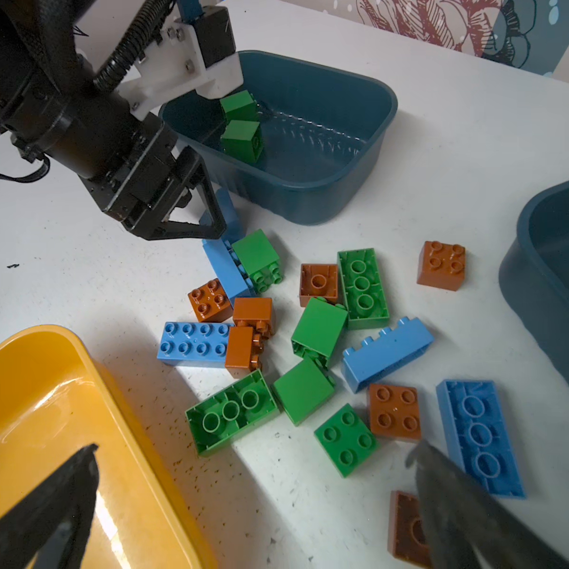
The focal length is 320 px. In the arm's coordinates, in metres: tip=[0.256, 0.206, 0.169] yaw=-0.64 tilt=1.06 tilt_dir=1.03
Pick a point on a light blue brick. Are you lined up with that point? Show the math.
Light blue brick: at (194, 344)
Spot straight below the gripper: (291, 487)
Gap right in the picture ~ -0.075 m
Gap up in the picture ~ 0.095 m
Picture right, in the arm's axes = (cos(yaw), sin(yaw)) = (cos(-0.64), sin(-0.64)) = (0.802, -0.597)
Picture up, in the arm's axes = (-sin(yaw), cos(yaw)) = (0.597, 0.802)
Move = gap right * picture right + gap up * picture up = -0.075 * (0.802, -0.597) + 0.095 * (0.597, 0.802) = (-0.003, 0.121) m
Goal = tip + move = (0.256, 0.206) + (-0.003, 0.121) = (0.253, 0.327) m
Distance to move = sqrt((-0.003)**2 + 0.121**2) = 0.121 m
Lined up (within 0.02 m)? 0.121 >= 0.02, so no
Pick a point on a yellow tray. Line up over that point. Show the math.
Yellow tray: at (35, 401)
Spot straight below the gripper: (291, 487)
Gap right in the picture ~ -0.220 m
Gap up in the picture ~ 0.062 m
Picture right, in the arm's axes = (cos(yaw), sin(yaw)) = (cos(-0.64), sin(-0.64)) = (0.802, -0.597)
Picture up, in the arm's axes = (-sin(yaw), cos(yaw)) = (0.597, 0.802)
Move = gap right * picture right + gap up * picture up = -0.220 * (0.802, -0.597) + 0.062 * (0.597, 0.802) = (-0.139, 0.181) m
Goal = tip + move = (0.256, 0.206) + (-0.139, 0.181) = (0.117, 0.387) m
Distance to move = sqrt((-0.139)**2 + 0.181**2) = 0.228 m
Lined up before moving (within 0.02 m)? 0.228 >= 0.02, so no
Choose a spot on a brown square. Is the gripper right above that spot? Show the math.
Brown square: at (393, 399)
Spot straight below the gripper: (291, 487)
Gap right in the picture ~ 0.075 m
Gap up in the picture ~ 0.046 m
Picture right, in the arm's axes = (cos(yaw), sin(yaw)) = (cos(-0.64), sin(-0.64)) = (0.802, -0.597)
Picture up, in the arm's axes = (-sin(yaw), cos(yaw)) = (0.597, 0.802)
Move = gap right * picture right + gap up * picture up = 0.075 * (0.802, -0.597) + 0.046 * (0.597, 0.802) = (0.088, -0.008) m
Goal = tip + move = (0.256, 0.206) + (0.088, -0.008) = (0.344, 0.198) m
Distance to move = sqrt(0.088**2 + (-0.008)**2) = 0.088 m
Lined up (within 0.02 m)? 0.088 >= 0.02, so no
